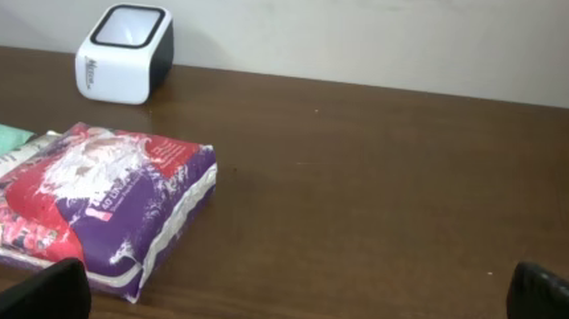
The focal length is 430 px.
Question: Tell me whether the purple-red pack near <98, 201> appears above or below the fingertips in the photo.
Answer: In the photo, the purple-red pack near <98, 201> is above the fingertips.

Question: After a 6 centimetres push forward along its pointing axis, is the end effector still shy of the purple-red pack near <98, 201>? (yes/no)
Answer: yes

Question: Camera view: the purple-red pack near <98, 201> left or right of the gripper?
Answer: Left, that's it.

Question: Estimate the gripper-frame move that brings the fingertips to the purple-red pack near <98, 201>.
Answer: Move 12.8 centimetres left, 8.8 centimetres down and 15.7 centimetres forward.

